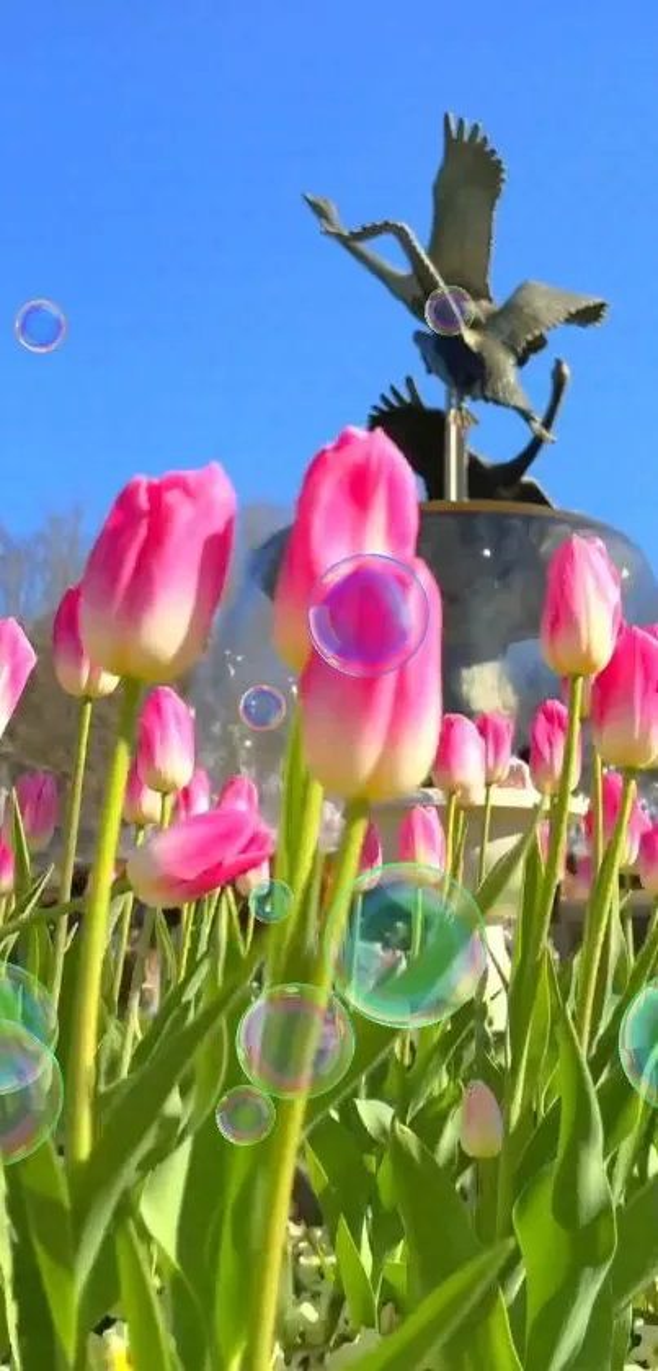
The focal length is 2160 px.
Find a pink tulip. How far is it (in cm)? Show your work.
Location: (342, 526)
Edges: (276, 649), (389, 440)
Size in the image = sqrt((389 - 276)**2 + (649 - 440)**2) = 238 px
Physical size ~ 8.2 cm
Depth = focal length * physical size / size in the image = 2160 * 8.2 / 238 = 74.4 cm
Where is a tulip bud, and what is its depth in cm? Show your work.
Location: (159, 574)
Edges: (121, 675), (211, 463)
Size in the image = sqrt((211 - 121)**2 + (675 - 463)**2) = 230 px
Physical size ~ 8.1 cm
Depth = focal length * physical size / size in the image = 2160 * 8.1 / 230 = 76.1 cm
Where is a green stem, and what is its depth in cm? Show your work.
Location: (97, 938)
Edges: (71, 1161), (129, 680)
Size in the image = sqrt((129 - 71)**2 + (1161 - 680)**2) = 484 px
Physical size ~ 16.9 cm
Depth = focal length * physical size / size in the image = 2160 * 16.9 / 484 = 75.4 cm
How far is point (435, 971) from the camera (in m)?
0.848
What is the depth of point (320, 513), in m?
0.743
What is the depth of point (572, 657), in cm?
85.1
